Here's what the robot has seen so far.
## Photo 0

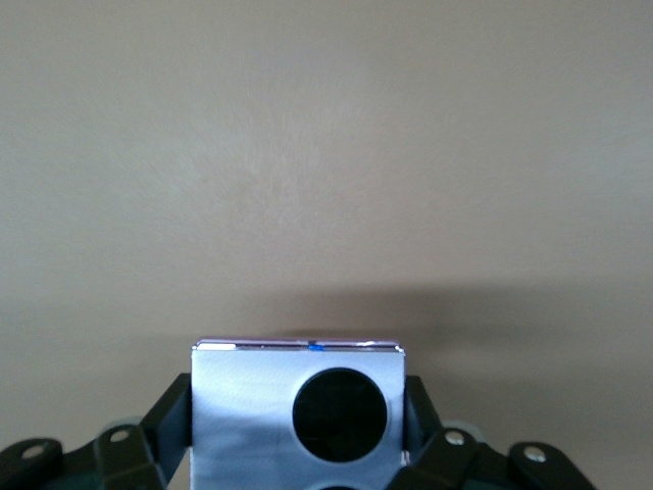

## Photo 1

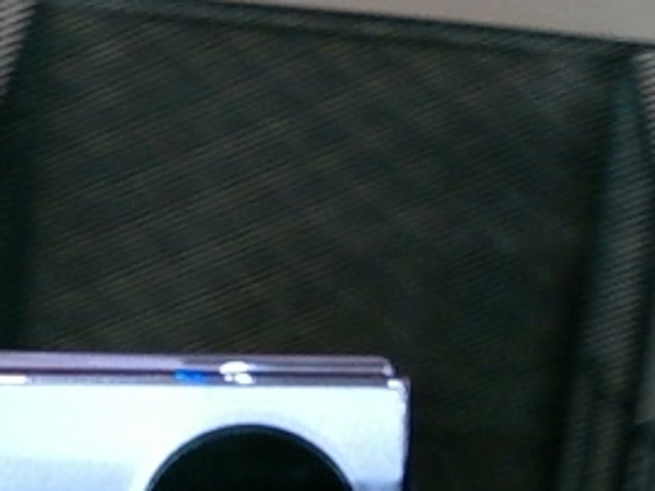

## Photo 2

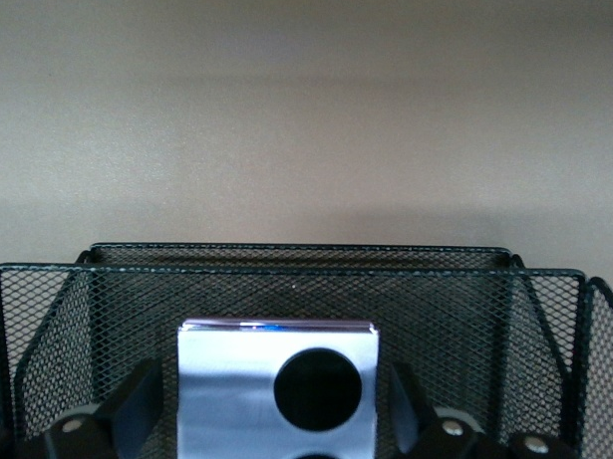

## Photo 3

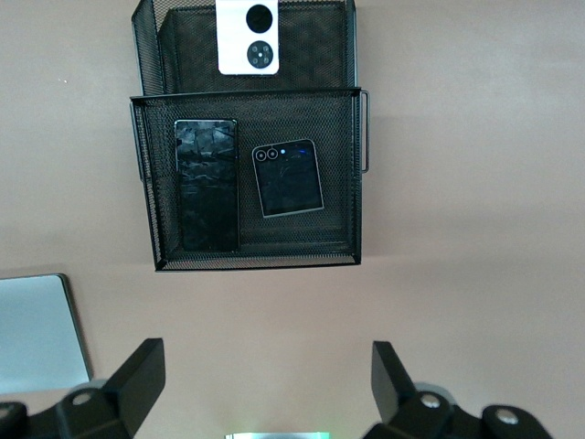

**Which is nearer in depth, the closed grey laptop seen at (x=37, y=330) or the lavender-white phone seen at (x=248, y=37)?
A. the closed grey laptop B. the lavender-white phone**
B.

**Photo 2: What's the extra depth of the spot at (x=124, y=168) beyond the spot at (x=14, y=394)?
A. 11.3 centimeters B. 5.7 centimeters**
B.

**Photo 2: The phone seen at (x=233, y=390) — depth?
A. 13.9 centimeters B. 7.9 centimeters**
A.

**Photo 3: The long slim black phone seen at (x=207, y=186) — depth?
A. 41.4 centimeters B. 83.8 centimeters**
A.

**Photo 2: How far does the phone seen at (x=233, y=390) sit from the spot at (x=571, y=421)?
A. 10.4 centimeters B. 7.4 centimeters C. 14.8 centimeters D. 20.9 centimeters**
C.

